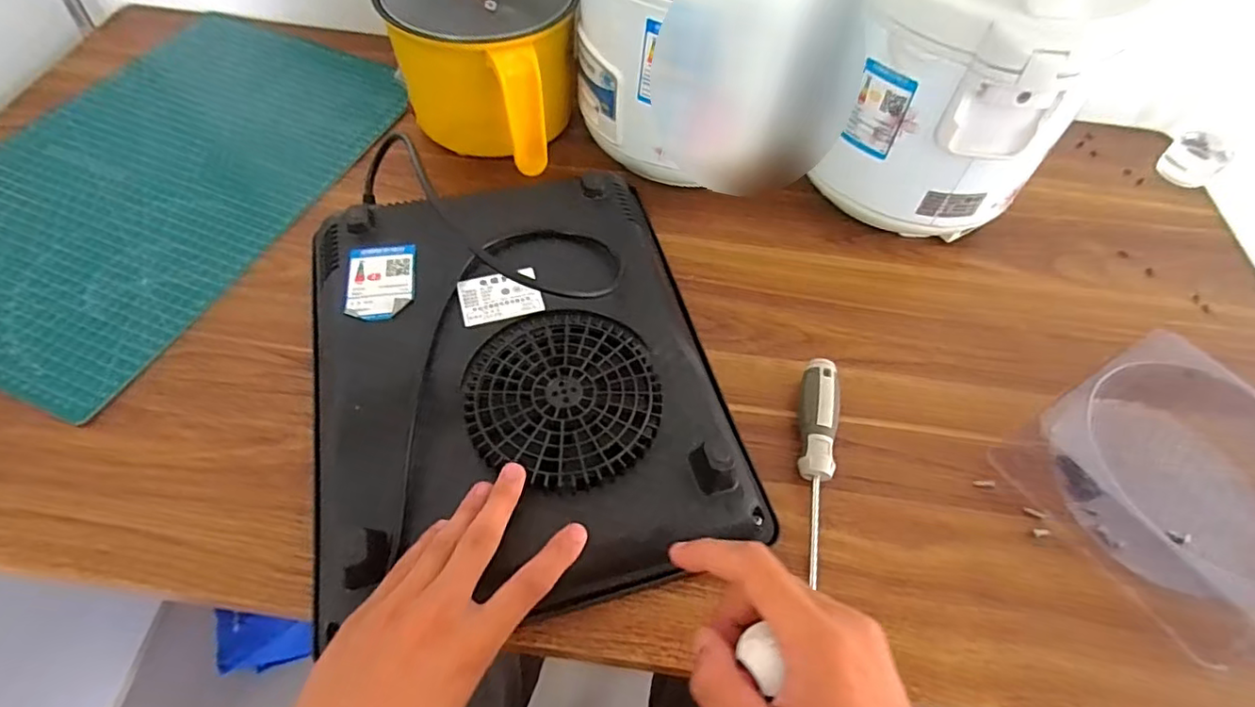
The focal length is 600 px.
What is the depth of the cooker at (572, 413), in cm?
40.4
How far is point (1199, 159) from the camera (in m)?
0.616
